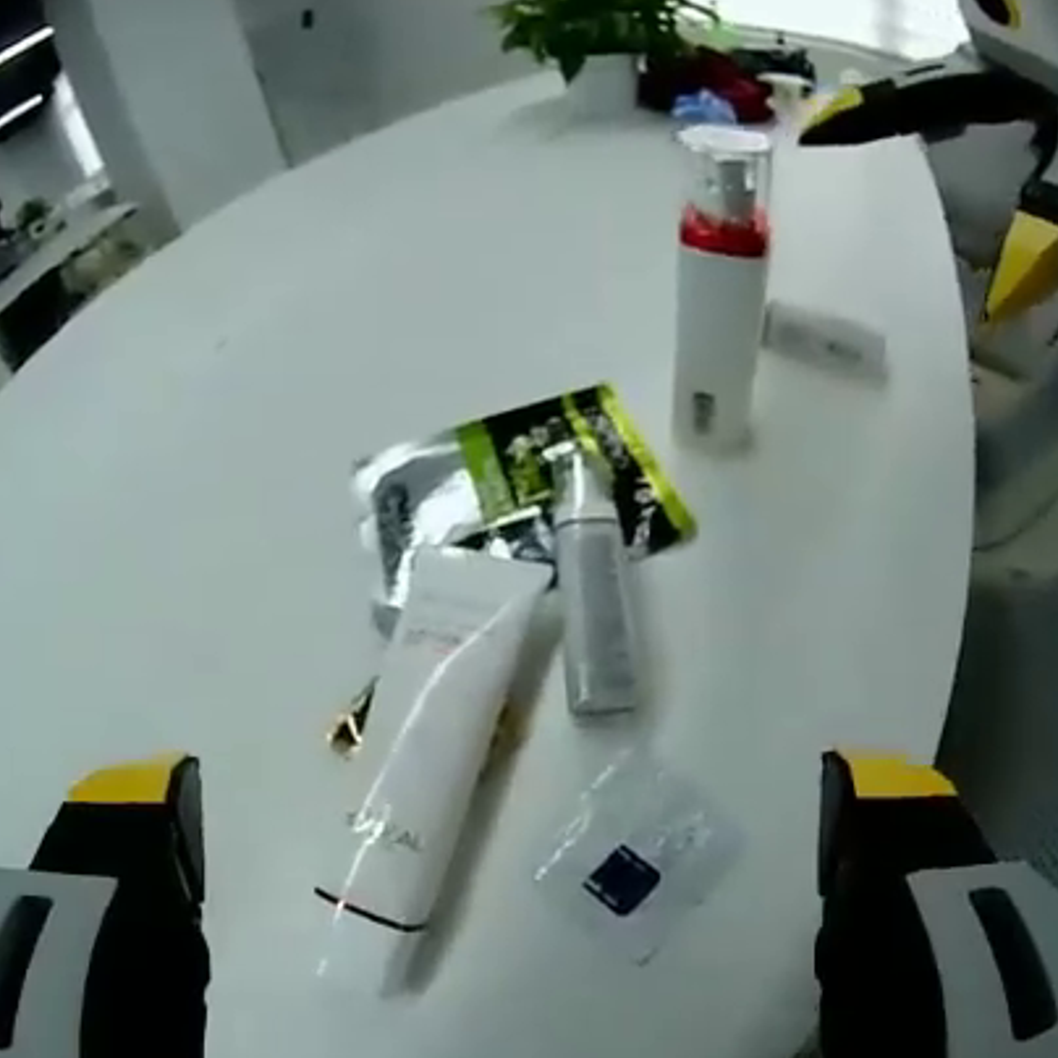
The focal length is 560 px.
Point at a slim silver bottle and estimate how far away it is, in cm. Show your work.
Location: (601, 637)
Edges: (559, 581), (627, 575)
Size in pixels = √((627 - 559)² + (581 - 575)²) = 68 px
Actual size ≈ 2.7 cm
Depth = focal length × actual size / size in pixels = 560 × 2.7 / 68 = 22.2 cm
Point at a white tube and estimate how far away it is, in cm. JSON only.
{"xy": [449, 666], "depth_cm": 20.7}
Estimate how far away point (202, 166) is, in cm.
193.6
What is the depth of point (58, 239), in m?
1.830
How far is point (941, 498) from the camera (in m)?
0.234
